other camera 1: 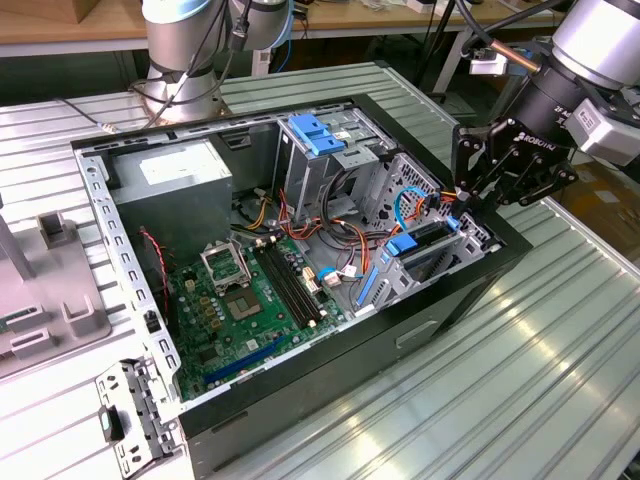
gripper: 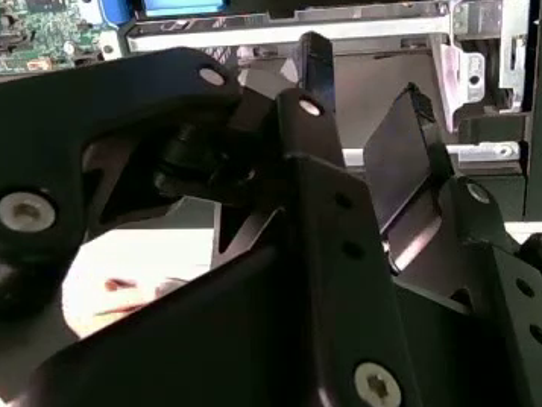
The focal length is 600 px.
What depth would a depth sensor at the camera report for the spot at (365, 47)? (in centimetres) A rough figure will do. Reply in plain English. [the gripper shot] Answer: The camera is 34 cm from the spot at (365, 47).
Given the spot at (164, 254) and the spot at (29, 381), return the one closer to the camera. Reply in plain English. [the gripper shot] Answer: The nearer one is the spot at (29, 381).
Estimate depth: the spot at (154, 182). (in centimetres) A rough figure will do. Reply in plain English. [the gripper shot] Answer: The depth is 10 cm.
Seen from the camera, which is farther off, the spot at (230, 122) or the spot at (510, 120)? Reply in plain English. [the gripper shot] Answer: The spot at (510, 120) is farther.
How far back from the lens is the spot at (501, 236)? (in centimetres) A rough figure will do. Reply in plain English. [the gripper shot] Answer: It's roughly 12 cm from the lens.
